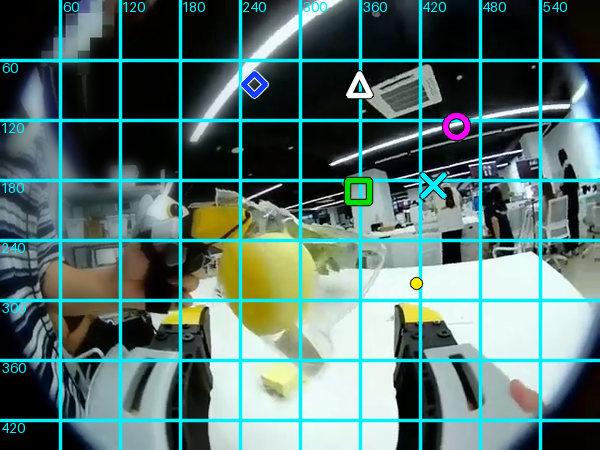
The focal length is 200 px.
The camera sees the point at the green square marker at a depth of 5.24 m.
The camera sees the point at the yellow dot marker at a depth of 0.72 m.
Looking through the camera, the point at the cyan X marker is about 4.49 m away.
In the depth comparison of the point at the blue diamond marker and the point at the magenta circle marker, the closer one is the point at the blue diamond marker.
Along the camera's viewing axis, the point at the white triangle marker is 1.92 m out.
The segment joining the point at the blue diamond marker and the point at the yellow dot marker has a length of 2.42 m.
